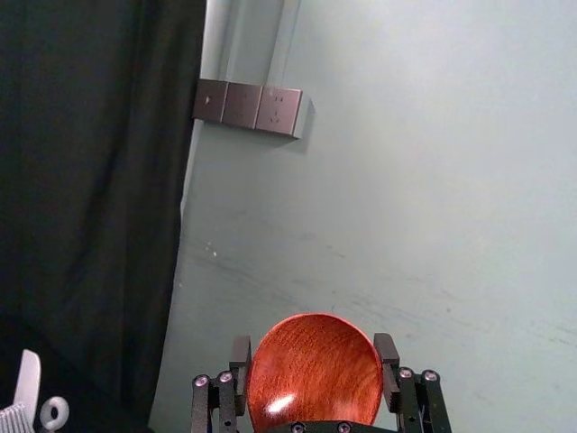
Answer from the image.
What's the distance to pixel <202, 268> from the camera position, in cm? 84.5 cm or so.
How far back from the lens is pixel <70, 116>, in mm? Maybe 659 mm.
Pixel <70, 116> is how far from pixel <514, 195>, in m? The distance is about 0.778 m.
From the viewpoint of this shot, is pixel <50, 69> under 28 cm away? no
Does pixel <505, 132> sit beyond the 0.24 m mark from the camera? yes
